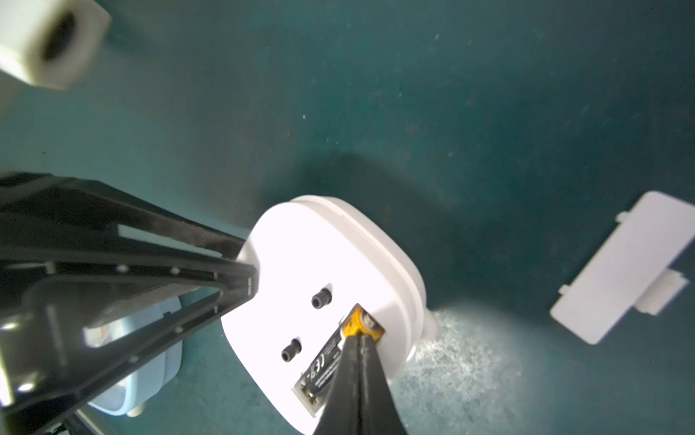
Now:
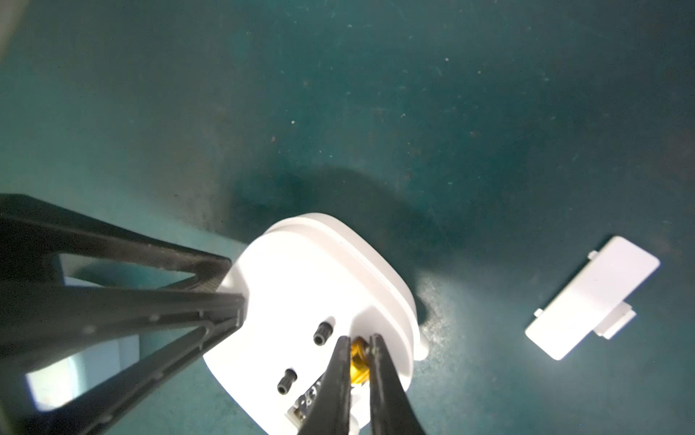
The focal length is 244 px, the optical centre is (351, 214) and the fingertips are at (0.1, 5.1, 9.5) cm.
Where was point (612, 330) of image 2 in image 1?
[658, 304]
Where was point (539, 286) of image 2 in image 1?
[561, 258]
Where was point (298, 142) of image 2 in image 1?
[309, 134]
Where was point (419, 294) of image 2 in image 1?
[429, 274]
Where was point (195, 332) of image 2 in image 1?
[212, 296]
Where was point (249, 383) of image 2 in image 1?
[260, 353]
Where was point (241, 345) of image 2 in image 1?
[254, 315]
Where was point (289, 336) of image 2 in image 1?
[293, 305]
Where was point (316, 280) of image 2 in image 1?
[315, 246]
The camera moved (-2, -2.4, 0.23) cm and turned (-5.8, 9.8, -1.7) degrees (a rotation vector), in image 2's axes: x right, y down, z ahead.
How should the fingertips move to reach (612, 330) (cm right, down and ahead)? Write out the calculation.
Match in image 1: (658, 304)
Lens distortion: small
Corrected for the turn = (658, 304) rotated by (5.8, -9.8, 1.7) degrees = (560, 271)
Parallax in y = 271 - 330 = -59 px
Pixels from centre = 271 - 214 = 57 px
Depth = (focal length * move down - pixels from centre * move ahead) / parallax = (244 * (-2.4) - 57 * 0.23) / (-59) = (-585.6 - 13.11) / (-59) = -598.71 / (-59) = 10.1 cm
Right of the camera ≈ 10.9 cm
Down from the camera ≈ 4.6 cm
From the fingertips = (right, down, depth) - fingertips = (10.9, 4.6, 10.1) - (0.1, 5.1, 9.5) = (10.8, -0.5, 0.6) cm
Between the fingers? no
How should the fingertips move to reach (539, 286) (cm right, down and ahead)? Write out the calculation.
Match in image 1: (561, 258)
Lens distortion: small
Corrected for the turn = (561, 258) rotated by (5.8, -9.8, 1.7) degrees = (494, 234)
Parallax in y = 234 - 286 = -52 px
Pixels from centre = 234 - 214 = 20 px
Depth = (focal length * move down - pixels from centre * move ahead) / parallax = (244 * (-2.4) - 20 * 0.23) / (-52) = (-585.6 - 4.6) / (-52) = -590.2 / (-52) = 11.4 cm
Right of the camera ≈ 8.8 cm
Down from the camera ≈ 3.1 cm
From the fingertips = (right, down, depth) - fingertips = (8.8, 3.1, 11.4) - (0.1, 5.1, 9.5) = (8.7, -2.0, 1.9) cm
Between the fingers? no
